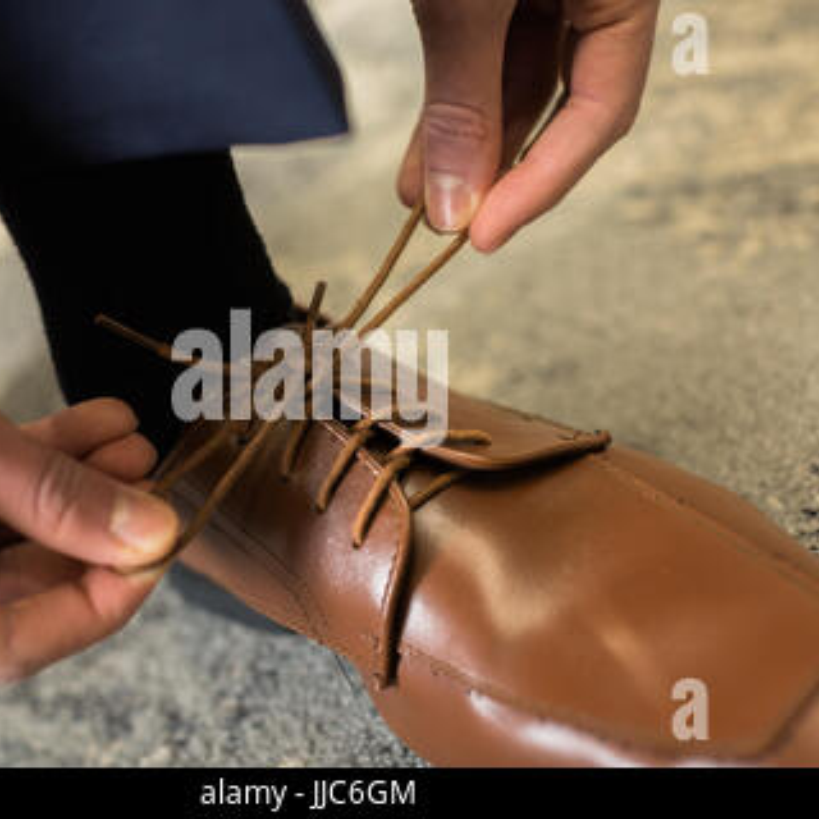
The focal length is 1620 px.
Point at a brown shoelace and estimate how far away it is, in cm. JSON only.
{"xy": [359, 431], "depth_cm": 45.5}
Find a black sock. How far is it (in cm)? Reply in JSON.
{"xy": [136, 270], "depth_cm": 49.9}
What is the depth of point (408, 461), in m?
0.45
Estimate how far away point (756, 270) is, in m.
0.59
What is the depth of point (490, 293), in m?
0.65
